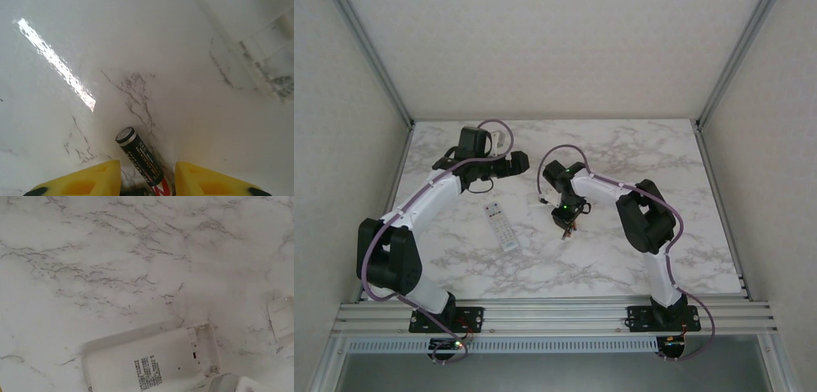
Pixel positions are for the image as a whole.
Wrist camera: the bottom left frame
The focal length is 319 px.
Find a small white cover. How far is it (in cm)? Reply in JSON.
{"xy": [283, 319], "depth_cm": 37.7}
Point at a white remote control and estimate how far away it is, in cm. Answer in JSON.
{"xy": [145, 378], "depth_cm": 26.0}
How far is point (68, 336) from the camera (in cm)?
25.1
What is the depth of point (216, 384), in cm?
22.4
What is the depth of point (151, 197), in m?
0.306
